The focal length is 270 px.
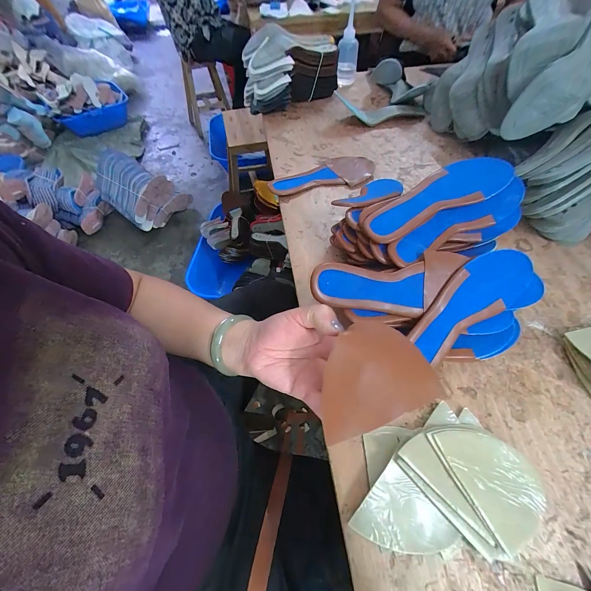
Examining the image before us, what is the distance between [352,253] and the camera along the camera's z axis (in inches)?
15.20

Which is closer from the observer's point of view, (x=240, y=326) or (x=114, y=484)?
(x=114, y=484)

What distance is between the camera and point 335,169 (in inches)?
22.31

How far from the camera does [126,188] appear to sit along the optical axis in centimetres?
135.2

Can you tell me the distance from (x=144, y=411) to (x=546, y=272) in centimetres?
56.7

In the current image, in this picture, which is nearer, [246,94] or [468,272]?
[468,272]

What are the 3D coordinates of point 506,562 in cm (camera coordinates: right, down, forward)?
(19.7, 24.9, 25.0)

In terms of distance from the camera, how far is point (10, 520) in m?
0.13

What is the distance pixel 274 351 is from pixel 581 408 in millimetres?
376

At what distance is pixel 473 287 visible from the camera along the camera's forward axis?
34.1 centimetres

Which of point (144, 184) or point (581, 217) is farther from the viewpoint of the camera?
point (144, 184)

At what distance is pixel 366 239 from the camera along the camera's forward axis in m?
0.37

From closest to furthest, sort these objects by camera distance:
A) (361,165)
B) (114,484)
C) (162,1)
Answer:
(114,484)
(361,165)
(162,1)

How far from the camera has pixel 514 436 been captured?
1.002ft

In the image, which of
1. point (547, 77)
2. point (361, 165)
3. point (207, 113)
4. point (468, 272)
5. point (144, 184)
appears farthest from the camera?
point (207, 113)

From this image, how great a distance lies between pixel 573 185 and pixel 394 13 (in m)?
1.03

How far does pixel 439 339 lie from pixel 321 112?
2.272 ft

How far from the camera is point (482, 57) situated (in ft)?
1.68

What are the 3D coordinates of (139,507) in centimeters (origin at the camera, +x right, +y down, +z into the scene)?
(-9.9, 13.5, 17.0)

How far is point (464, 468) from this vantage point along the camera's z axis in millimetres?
269

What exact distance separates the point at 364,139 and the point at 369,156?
3.09 inches

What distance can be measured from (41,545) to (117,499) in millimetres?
35

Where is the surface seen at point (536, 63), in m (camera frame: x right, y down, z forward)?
(0.375, -0.361, 0.416)
